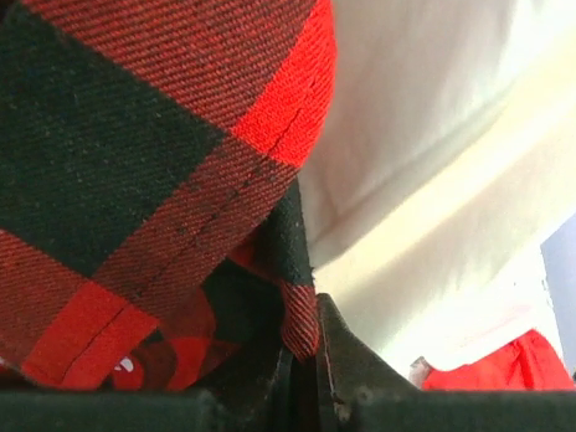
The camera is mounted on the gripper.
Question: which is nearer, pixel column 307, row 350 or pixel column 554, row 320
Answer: pixel column 307, row 350

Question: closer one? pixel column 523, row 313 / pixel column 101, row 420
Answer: pixel column 101, row 420

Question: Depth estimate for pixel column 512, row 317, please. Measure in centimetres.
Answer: about 61.2 centimetres

